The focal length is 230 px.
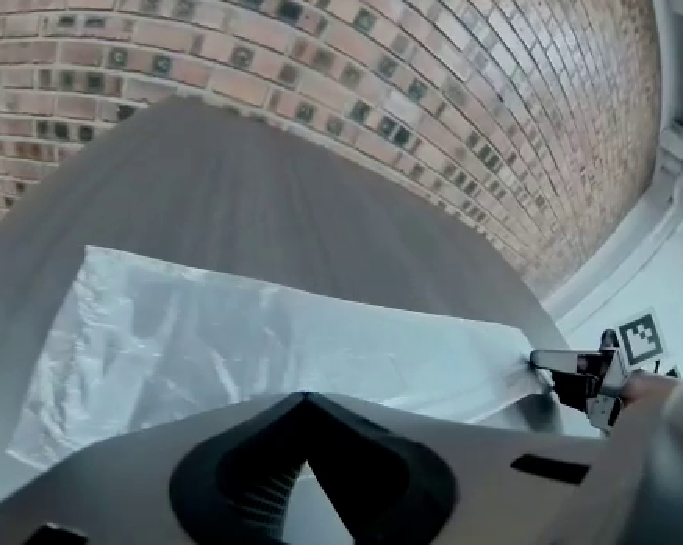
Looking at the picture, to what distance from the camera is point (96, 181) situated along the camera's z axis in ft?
0.49

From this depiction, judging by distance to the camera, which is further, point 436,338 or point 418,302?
point 418,302

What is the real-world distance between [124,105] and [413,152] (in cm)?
70.5

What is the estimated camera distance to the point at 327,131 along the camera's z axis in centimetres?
50.1

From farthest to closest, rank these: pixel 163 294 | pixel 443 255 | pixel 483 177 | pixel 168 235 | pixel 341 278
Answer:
1. pixel 483 177
2. pixel 443 255
3. pixel 341 278
4. pixel 168 235
5. pixel 163 294

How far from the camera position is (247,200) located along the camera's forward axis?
0.24 metres

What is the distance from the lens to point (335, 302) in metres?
0.20

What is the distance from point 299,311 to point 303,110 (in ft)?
1.56

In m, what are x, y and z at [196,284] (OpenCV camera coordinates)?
(-0.099, 0.009, 0.143)

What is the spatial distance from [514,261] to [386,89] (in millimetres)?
1290

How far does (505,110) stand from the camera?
577 mm

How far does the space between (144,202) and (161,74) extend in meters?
0.38

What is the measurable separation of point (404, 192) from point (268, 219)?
562 mm

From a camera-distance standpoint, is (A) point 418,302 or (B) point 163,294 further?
(A) point 418,302

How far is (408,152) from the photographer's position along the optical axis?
60.2 centimetres

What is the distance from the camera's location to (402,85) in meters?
0.47

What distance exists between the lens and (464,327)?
28.9 centimetres

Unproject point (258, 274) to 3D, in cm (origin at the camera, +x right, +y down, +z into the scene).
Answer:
(-6.6, 0.1, 18.1)

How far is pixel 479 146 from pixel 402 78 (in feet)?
1.15

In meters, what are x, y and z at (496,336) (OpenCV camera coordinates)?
(0.232, 0.094, 0.322)

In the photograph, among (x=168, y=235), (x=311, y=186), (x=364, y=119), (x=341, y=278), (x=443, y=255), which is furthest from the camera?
(x=364, y=119)

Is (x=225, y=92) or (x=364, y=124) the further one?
(x=364, y=124)

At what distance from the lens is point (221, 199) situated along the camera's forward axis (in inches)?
8.79
